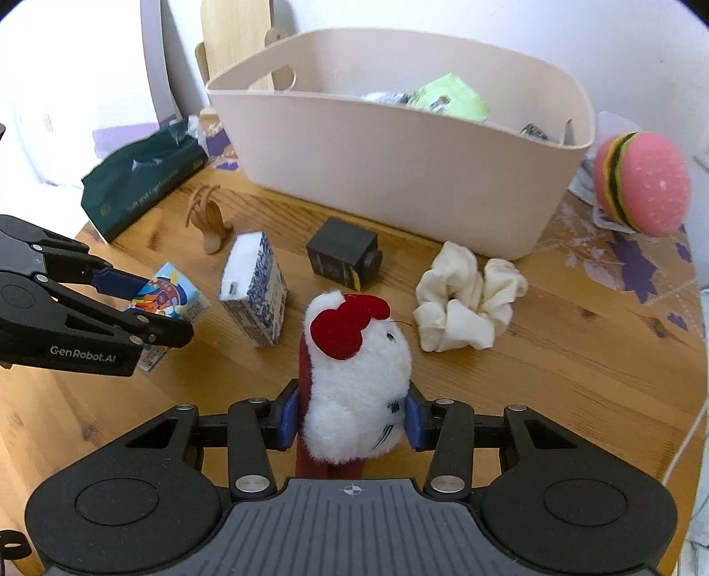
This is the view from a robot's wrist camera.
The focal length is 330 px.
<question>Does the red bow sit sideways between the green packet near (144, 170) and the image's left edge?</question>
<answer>no</answer>
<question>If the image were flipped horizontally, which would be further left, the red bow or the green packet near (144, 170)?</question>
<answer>the red bow</answer>
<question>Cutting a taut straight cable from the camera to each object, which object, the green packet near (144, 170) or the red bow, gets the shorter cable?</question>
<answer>the red bow</answer>
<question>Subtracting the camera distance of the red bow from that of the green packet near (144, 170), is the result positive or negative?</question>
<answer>positive</answer>
